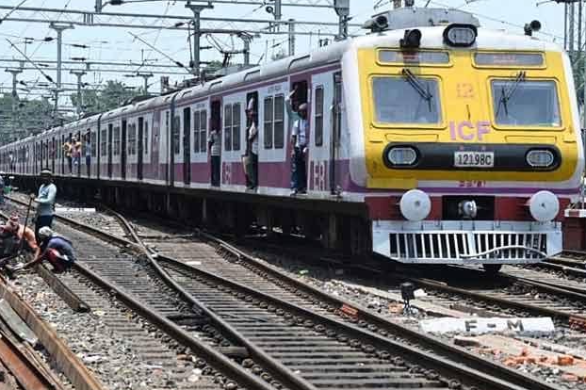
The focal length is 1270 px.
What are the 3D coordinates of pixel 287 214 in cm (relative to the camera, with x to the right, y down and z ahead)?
(-8, 29, 1933)

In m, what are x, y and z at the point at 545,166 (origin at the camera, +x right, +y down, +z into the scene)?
(2.96, -0.34, 14.93)

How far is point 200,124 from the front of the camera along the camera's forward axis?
22.6 meters

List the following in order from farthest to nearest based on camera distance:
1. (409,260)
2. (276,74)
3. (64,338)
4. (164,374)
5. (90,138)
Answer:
1. (90,138)
2. (276,74)
3. (409,260)
4. (64,338)
5. (164,374)

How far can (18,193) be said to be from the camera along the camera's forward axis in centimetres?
5763

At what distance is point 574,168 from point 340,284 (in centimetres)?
309

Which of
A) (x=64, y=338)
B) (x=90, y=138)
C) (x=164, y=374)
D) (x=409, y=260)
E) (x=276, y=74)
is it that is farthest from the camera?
(x=90, y=138)

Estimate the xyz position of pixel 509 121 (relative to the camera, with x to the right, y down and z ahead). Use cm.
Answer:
(253, -85, 1495)

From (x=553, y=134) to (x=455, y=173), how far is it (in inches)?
53.2

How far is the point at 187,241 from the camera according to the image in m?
21.5

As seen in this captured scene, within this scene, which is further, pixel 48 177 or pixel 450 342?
pixel 48 177

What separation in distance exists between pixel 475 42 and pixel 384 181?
6.87 feet

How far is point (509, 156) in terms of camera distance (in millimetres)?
14776

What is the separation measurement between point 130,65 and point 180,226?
23.1m

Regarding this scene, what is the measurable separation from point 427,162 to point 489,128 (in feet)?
3.01

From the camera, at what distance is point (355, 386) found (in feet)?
26.8

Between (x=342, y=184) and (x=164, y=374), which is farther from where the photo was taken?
(x=342, y=184)

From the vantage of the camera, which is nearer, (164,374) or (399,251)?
(164,374)

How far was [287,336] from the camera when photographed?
34.7 ft

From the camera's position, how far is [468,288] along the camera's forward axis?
1453 centimetres

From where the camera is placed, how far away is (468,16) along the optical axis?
16.1m

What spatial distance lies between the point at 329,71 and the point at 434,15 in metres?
1.59

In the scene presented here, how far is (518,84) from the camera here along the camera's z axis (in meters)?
15.1
